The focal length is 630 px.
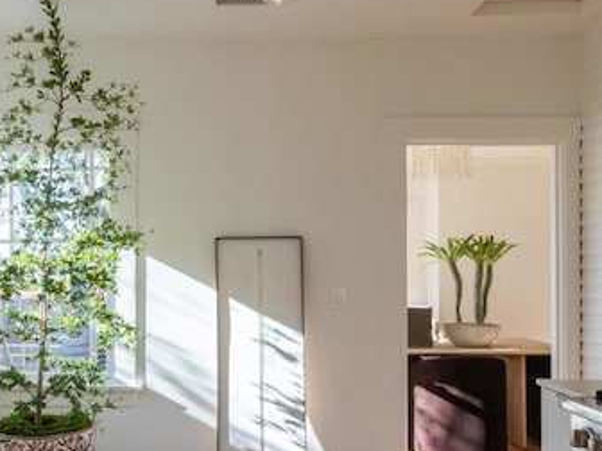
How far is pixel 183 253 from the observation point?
3.32m

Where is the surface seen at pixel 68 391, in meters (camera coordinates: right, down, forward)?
(-1.04, 0.74, 2.68)

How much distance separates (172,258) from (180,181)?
0.41 metres

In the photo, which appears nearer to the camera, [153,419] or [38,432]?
[38,432]

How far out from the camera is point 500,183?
5.90 m

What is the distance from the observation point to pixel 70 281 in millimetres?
2644

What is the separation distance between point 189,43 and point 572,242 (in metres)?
2.28

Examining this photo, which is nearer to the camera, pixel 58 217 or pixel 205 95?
pixel 58 217

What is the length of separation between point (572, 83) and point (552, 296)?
3.71 ft

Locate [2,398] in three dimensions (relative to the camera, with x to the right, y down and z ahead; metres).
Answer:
(-1.61, 0.94, 3.19)

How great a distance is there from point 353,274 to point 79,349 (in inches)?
60.7

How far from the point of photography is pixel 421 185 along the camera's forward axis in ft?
19.8

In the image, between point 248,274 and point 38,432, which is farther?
point 248,274

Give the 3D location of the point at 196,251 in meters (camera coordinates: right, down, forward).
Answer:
(-0.56, 0.14, 3.32)

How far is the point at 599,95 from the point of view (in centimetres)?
344

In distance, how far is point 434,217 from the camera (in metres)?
5.87

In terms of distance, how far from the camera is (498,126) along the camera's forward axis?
356 centimetres

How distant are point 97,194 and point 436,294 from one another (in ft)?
12.3

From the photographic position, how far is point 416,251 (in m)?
5.92

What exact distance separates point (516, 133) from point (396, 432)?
5.56ft

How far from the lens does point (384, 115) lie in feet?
11.5
